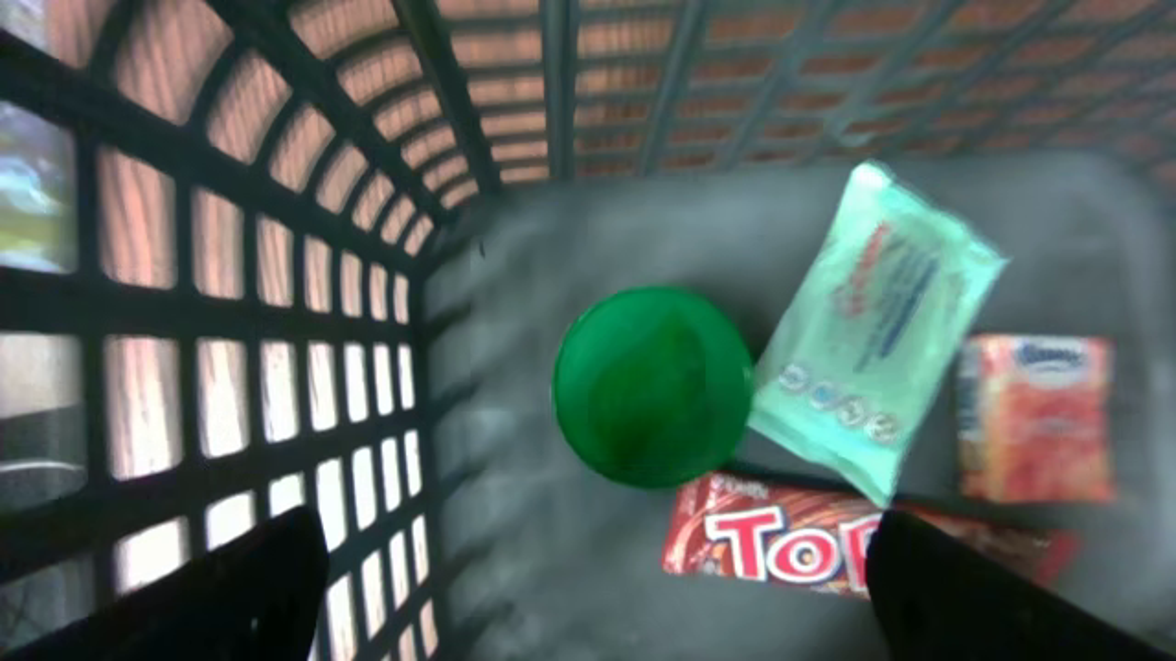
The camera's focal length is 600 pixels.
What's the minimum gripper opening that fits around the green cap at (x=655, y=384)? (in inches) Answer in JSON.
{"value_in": 2.5}
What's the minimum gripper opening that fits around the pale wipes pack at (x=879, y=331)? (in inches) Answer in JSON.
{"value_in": 2.9}
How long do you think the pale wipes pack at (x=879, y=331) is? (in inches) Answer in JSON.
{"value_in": 5.0}
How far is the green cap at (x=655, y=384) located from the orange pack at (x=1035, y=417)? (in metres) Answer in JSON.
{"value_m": 0.185}
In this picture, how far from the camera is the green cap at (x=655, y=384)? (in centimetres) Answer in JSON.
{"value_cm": 19.0}
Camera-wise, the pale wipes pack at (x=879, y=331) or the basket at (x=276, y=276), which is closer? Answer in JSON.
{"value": "basket"}
